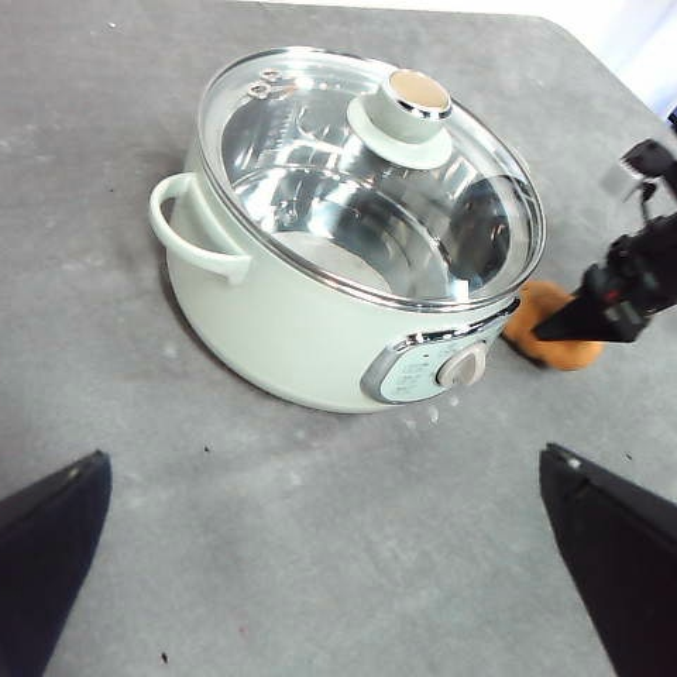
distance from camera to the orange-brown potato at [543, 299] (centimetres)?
approximately 52.7 centimetres
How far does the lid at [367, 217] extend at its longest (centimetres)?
approximately 23.6 centimetres
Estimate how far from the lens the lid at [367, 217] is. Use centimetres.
approximately 52.5 centimetres
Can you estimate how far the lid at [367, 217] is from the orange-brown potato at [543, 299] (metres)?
approximately 0.160 metres
